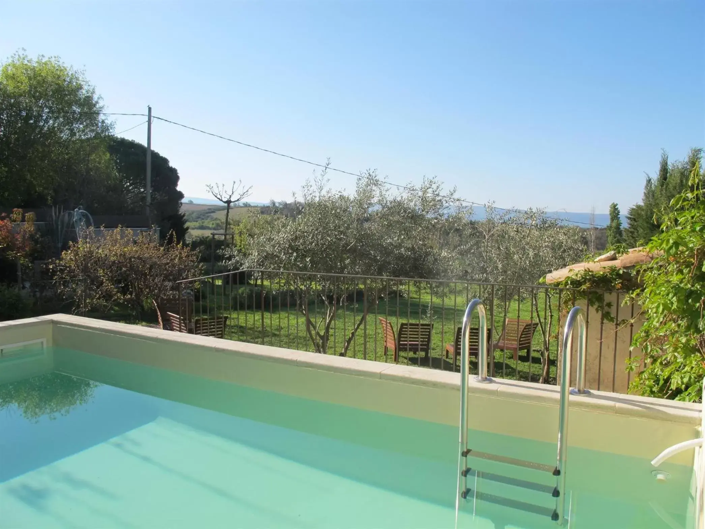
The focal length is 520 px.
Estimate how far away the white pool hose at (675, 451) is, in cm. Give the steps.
Opposite edges: (651, 463), (703, 439)
Actual size ~ 26.3 cm
Apparent size = sqrt((703 - 651)**2 + (463 - 439)**2) = 57 px
Distance = focal length * actual size / apparent size = 520 * 26.3 / 57 = 239.9 cm
